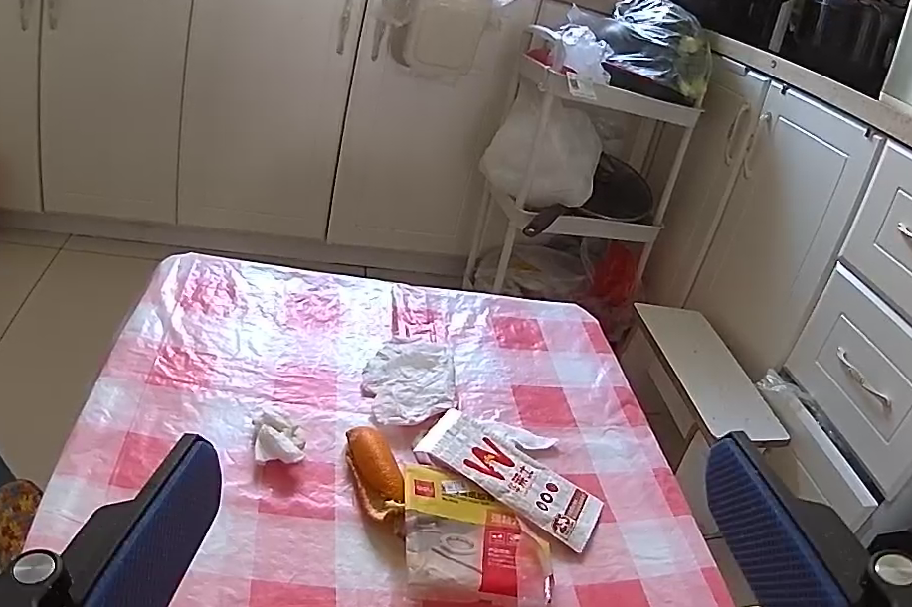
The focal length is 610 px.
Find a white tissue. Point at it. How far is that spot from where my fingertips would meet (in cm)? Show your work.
Where the fingertips would meet: at (458, 427), depth ≈ 13.1 cm
White tissue: at (406, 375), depth ≈ 54.6 cm
Ahead = object depth - fingertip depth = 54.6 - 13.1 = 41.5 cm
Right of the fingertips ≈ -4.8 cm
Down from the fingertips ≈ 6.2 cm
Total distance = √(ahead² + right² + down²) = √(41.5² + (-4.8)² + 6.2²) = 42.2 cm
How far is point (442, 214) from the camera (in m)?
1.432
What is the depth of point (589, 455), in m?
0.509
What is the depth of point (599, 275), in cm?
137.6
